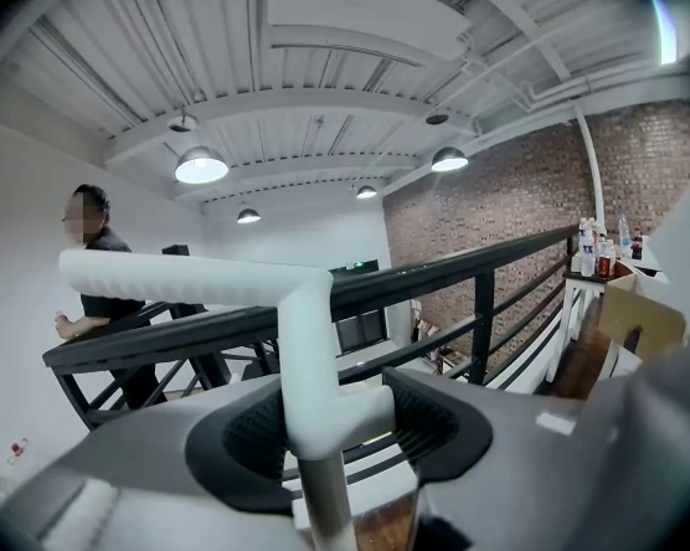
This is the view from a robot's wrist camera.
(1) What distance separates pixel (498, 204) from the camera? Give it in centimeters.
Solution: The camera is 275.3 cm from pixel (498, 204).
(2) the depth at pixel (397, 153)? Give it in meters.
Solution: That's 4.109 m.
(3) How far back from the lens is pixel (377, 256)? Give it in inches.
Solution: The camera is 246.3 in from pixel (377, 256).
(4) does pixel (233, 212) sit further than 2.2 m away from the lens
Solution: Yes
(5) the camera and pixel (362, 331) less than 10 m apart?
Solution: Yes
